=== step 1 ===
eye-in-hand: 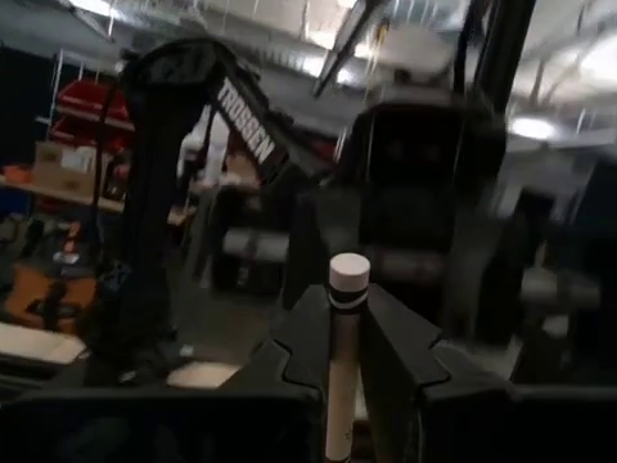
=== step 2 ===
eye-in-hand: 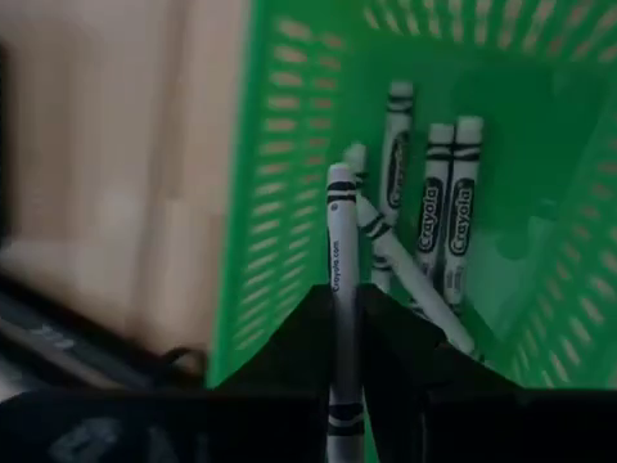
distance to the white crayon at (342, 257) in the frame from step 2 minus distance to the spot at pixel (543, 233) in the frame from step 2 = -0.05 m.
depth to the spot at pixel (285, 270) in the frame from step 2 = 0.17 m.
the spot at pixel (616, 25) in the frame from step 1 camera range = 2.83 m.
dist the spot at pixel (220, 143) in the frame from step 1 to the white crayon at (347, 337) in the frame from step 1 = 2.19 m.
